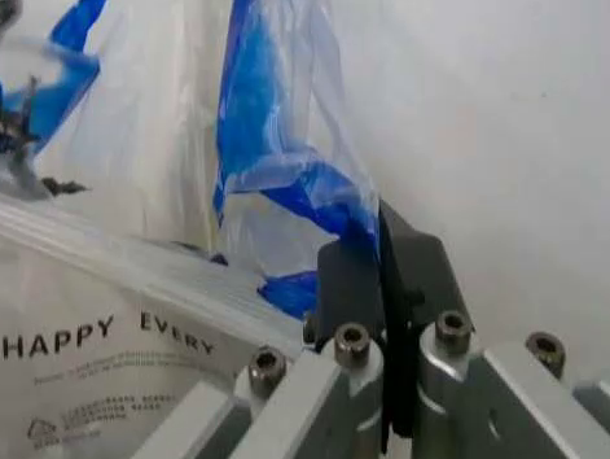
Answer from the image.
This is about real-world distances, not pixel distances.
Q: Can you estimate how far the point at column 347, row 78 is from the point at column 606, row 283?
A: 9.1 in
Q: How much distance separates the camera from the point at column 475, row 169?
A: 12.3 in
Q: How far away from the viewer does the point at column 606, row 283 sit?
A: 11.9 in
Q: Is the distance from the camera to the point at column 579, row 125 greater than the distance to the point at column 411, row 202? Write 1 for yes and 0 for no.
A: 0
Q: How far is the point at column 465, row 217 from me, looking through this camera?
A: 12.9 in
